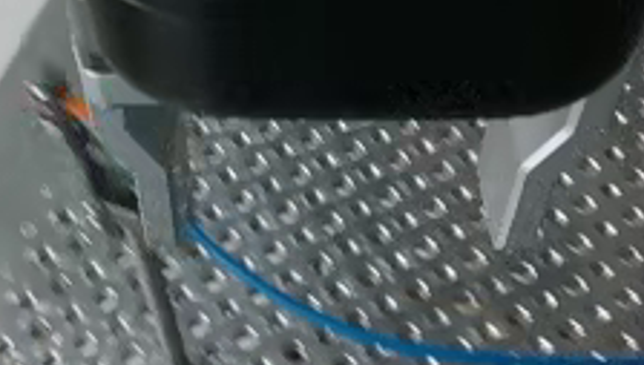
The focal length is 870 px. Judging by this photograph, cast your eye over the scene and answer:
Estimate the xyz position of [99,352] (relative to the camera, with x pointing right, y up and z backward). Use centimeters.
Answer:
(-8.6, -6.6, -33.6)

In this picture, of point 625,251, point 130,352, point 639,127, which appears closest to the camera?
point 130,352

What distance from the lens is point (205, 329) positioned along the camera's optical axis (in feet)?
1.13

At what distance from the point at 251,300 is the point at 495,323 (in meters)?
0.10

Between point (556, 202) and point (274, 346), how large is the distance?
136mm

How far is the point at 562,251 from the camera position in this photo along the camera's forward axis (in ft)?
1.21

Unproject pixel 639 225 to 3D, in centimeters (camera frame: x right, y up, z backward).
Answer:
(13.3, -1.8, -37.6)

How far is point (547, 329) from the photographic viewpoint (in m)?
0.35

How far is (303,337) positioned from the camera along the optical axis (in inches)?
13.43

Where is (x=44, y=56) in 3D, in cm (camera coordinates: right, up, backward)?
(-13.5, 6.2, -41.8)

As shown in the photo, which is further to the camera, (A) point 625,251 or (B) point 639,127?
(B) point 639,127

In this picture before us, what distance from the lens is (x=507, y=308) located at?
0.35 meters

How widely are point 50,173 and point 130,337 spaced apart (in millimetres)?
89

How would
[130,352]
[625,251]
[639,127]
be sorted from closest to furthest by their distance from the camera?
[130,352] → [625,251] → [639,127]

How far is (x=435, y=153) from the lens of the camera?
39.3 cm

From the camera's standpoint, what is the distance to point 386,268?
36.0 centimetres

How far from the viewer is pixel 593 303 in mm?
356

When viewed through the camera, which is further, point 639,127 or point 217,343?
point 639,127

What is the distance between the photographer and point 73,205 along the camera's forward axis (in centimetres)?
37.2

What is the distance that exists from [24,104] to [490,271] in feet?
0.73

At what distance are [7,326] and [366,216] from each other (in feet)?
0.50

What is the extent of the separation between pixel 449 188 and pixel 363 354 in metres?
0.09
